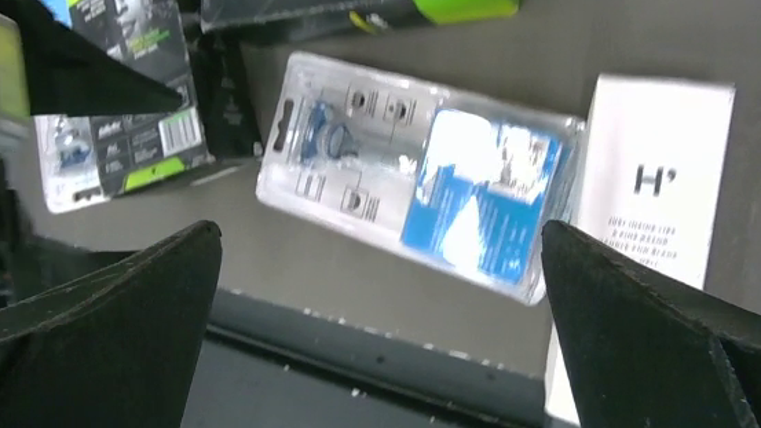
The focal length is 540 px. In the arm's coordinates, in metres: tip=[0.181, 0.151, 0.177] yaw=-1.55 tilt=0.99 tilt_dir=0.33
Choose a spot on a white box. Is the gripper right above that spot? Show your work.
White box: pixel (658, 131)
Spot straight below the gripper: (499, 207)
Gap right in the image ~ 0.076 m
Gap up in the image ~ 0.037 m
Image right, in the arm's axes = (cos(yaw), sin(yaw)) = (cos(-1.55), sin(-1.55)) = (0.021, -1.000)
Image up, in the arm's axes = (-sin(yaw), cos(yaw)) = (1.000, 0.021)
Move = gap right * image right + gap up * image up = 0.076 * (0.021, -1.000) + 0.037 * (1.000, 0.021) = (0.039, -0.075) m
New position = tip + move = (0.181, 0.151) + (0.039, -0.075) = (0.220, 0.076) m
Distance to move = sqrt(0.039**2 + (-0.075)**2) = 0.085 m
Lined up (within 0.02 m)? 0.085 >= 0.02, so no
